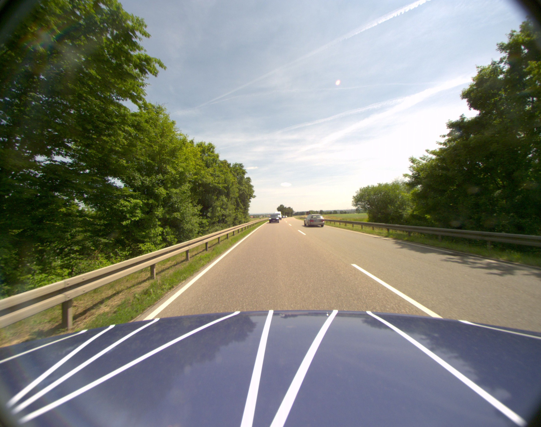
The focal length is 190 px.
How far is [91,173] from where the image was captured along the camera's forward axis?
720 cm

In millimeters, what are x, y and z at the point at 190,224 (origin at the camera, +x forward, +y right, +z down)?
(10768, -4572, 489)

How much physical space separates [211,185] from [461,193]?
14.9 metres

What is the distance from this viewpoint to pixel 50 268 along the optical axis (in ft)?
16.2

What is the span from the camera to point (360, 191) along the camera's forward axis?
35805mm

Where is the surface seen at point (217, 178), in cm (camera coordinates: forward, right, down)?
(1659, -469, -323)

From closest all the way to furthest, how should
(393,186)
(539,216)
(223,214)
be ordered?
(539,216) → (223,214) → (393,186)

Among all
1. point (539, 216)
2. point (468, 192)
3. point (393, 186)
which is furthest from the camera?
point (393, 186)

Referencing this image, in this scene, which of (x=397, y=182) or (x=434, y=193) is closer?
(x=434, y=193)

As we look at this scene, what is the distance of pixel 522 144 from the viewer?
782 centimetres

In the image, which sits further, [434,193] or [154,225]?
[434,193]

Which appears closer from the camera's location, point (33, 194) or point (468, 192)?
point (33, 194)

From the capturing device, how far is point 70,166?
240 inches

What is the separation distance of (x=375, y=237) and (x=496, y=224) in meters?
5.18

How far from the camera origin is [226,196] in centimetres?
1912

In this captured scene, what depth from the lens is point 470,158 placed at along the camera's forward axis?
350 inches

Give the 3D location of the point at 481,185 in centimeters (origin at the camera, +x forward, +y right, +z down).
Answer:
(953, 1052, -152)

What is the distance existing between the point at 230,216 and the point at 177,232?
9.83m

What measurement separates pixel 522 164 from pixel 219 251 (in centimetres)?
1275

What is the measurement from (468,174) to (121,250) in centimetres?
1712

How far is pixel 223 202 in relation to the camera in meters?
17.8

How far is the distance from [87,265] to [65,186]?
3.11 m

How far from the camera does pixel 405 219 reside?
1153 inches
